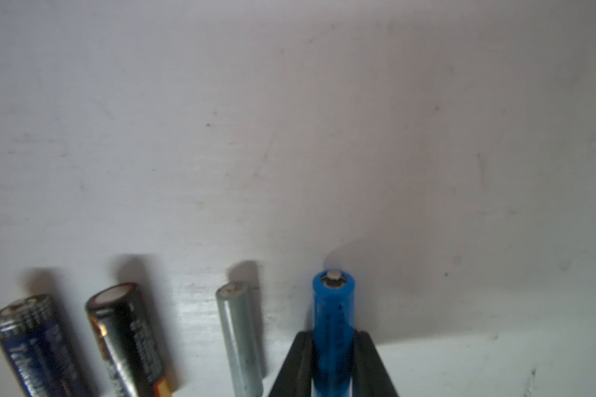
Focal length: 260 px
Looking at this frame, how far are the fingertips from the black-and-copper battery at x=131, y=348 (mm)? 65mm
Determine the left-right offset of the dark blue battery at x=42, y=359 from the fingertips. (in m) Left by 0.095m
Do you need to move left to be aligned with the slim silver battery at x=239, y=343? Yep
